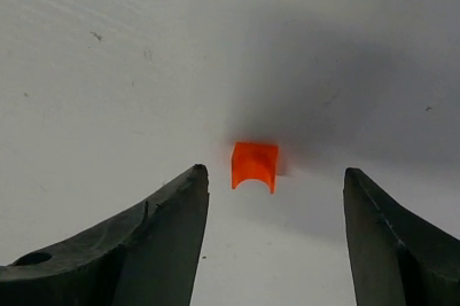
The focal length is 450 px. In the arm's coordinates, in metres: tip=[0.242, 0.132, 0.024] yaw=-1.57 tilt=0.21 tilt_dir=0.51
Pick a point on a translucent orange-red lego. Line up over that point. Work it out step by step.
Translucent orange-red lego: pixel (254, 158)
Spot straight below the gripper: (280, 145)
Offset right in the picture ≈ -0.009 m
Offset up in the picture ≈ -0.004 m
Picture right, in the arm's axes = (cos(yaw), sin(yaw)) = (cos(-1.57), sin(-1.57)) = (0.001, -1.000)
Picture up, in the arm's axes = (-sin(yaw), cos(yaw)) = (1.000, 0.001)
Move = offset right · picture right + offset up · picture up = -0.009 · (0.001, -1.000) + (-0.004) · (1.000, 0.001) = (-0.004, 0.009) m
Target = tip + move = (0.242, 0.132) + (-0.004, 0.009) = (0.238, 0.141) m
Length of the move = √((-0.004)² + 0.009²) = 0.010 m
Already lined up (within 0.02 m)? 0.010 < 0.02, so yes
